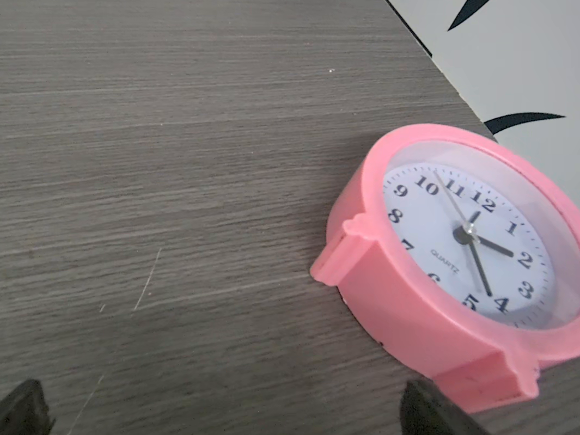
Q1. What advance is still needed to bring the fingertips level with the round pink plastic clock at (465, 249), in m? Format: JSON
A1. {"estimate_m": 0.065}

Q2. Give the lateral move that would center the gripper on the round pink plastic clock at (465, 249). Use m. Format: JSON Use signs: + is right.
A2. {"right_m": 0.096}

